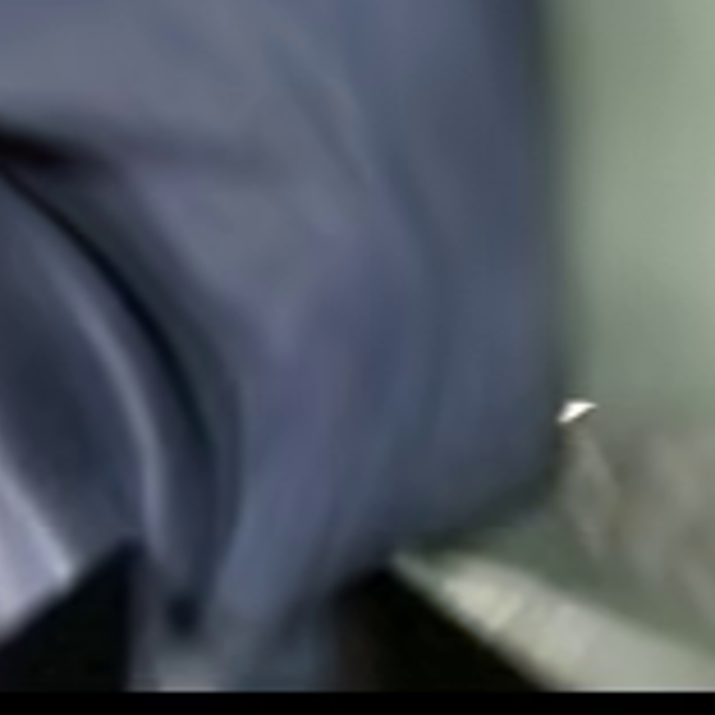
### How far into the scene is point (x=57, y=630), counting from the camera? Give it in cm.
14.3 cm

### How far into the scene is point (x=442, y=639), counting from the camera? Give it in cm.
14.9 cm

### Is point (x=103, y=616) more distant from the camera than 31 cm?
No

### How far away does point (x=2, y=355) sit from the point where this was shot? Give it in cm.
21.8 cm

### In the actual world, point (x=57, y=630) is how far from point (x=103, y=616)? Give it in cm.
0.8 cm

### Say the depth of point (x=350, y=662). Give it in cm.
17.3 cm

